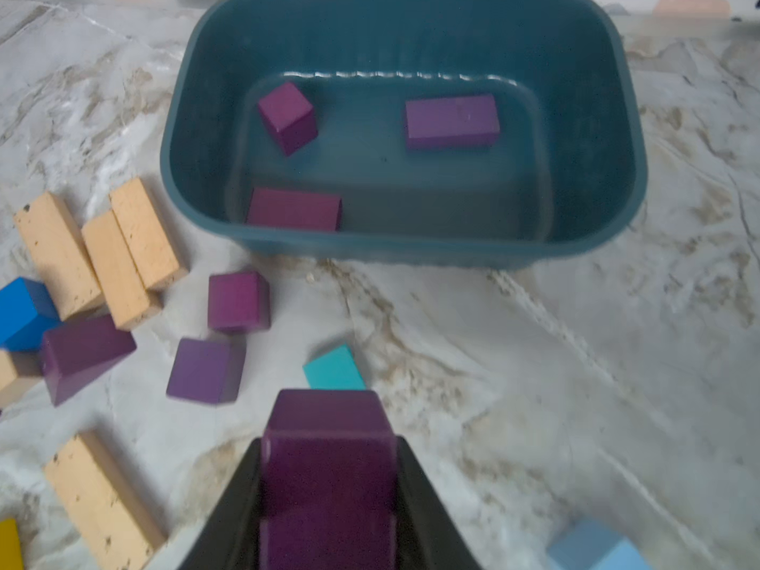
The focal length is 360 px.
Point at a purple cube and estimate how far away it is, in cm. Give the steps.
Location: (284, 108)
Edge pixels: (268, 132), (309, 103)
Size in the image = √((309 - 268)² + (132 - 103)²) = 50 px
Real size ≈ 3.3 cm
Depth = focal length × real size / size in the image = 360 × 3.3 / 50 = 23.8 cm
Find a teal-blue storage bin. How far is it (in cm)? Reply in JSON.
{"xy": [373, 43], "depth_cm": 25.4}
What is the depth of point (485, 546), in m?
0.184
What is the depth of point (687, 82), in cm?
25.8
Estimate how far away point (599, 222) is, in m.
0.176
